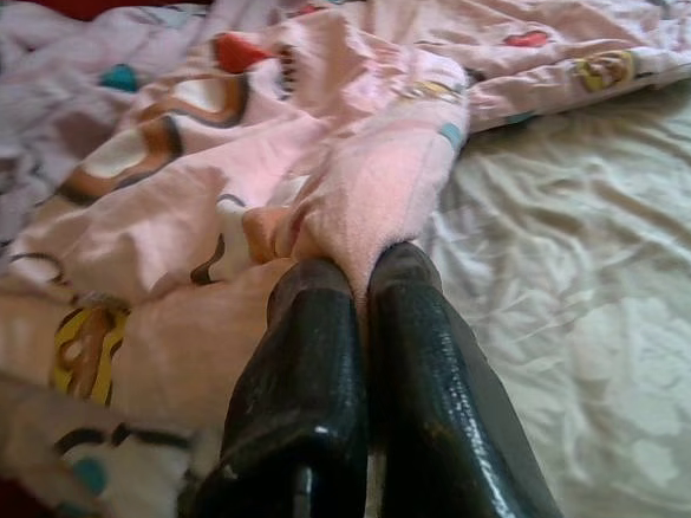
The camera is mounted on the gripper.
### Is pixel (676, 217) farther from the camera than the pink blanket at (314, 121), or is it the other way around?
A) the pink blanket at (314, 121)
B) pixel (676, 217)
B) pixel (676, 217)

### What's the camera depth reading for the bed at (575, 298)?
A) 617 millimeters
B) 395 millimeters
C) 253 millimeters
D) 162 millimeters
B) 395 millimeters

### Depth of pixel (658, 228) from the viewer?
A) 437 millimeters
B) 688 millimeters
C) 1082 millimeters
A) 437 millimeters

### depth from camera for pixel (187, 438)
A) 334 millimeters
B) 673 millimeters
A) 334 millimeters

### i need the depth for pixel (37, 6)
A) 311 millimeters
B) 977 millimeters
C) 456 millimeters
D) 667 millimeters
C) 456 millimeters

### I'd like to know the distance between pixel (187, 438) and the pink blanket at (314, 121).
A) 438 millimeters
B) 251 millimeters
B) 251 millimeters

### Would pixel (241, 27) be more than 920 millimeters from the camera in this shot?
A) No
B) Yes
A) No

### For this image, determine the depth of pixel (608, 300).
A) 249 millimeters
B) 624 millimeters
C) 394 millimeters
C) 394 millimeters

